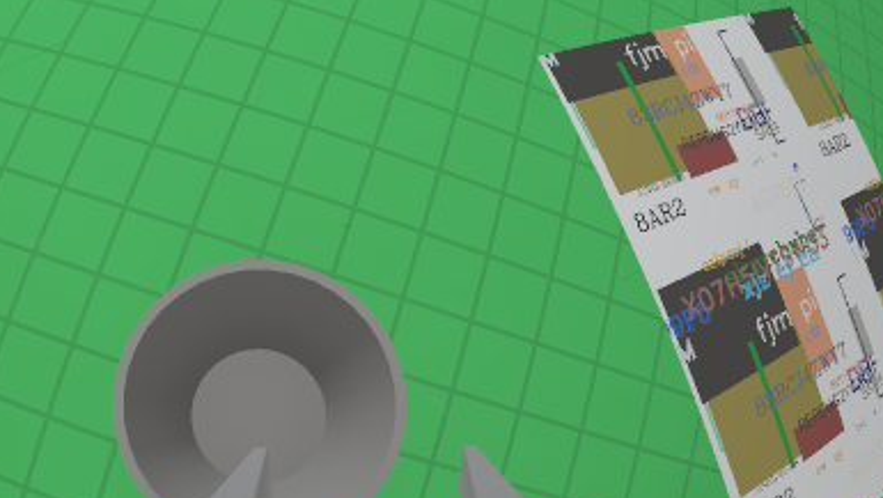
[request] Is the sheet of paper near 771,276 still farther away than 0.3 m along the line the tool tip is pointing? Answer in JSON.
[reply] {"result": false}
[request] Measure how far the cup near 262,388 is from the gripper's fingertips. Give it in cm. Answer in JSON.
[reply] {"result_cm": 9.5}
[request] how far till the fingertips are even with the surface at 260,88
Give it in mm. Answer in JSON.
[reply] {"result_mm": 164}
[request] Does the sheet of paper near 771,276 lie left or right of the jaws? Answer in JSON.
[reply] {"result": "right"}
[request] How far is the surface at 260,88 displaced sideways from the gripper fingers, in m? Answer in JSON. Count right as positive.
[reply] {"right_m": -0.045}
